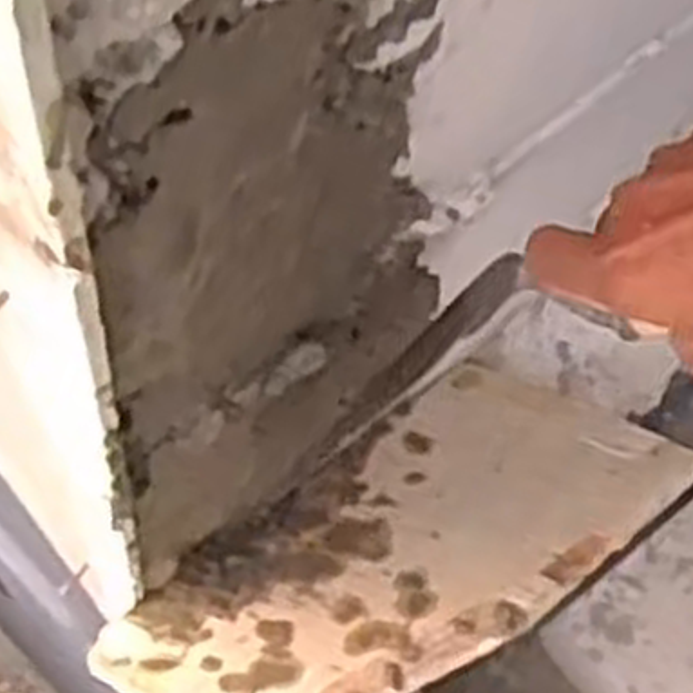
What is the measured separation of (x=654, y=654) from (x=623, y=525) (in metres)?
0.318

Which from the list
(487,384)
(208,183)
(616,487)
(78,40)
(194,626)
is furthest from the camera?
(487,384)

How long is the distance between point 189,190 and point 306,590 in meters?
0.398

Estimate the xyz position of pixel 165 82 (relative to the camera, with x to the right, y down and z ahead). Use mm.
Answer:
(-44, -64, 351)

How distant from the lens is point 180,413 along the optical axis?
55.2 cm

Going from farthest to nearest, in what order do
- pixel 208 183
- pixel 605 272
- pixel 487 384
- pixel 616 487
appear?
pixel 487 384, pixel 616 487, pixel 605 272, pixel 208 183

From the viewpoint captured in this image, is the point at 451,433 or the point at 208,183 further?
the point at 451,433

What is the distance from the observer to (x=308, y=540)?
79.7cm

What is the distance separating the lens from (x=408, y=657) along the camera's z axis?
0.722 metres

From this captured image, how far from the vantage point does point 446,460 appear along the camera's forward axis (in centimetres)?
85.0

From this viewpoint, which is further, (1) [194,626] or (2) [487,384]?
(2) [487,384]

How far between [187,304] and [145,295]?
0.91 inches

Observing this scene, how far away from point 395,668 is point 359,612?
1.53 inches

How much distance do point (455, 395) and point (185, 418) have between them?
0.367m

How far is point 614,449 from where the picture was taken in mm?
858

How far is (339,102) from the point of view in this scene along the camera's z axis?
41.7 centimetres

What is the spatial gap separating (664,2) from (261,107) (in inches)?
13.27

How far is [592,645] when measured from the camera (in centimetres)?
108.5

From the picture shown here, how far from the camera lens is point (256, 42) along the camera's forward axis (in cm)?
35.9

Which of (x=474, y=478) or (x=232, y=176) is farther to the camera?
(x=474, y=478)

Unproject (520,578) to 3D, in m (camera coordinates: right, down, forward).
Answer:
(0.090, 0.121, 0.765)

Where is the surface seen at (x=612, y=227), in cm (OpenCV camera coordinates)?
(8.9, -4.0, 49.8)

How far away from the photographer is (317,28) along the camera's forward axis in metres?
0.368
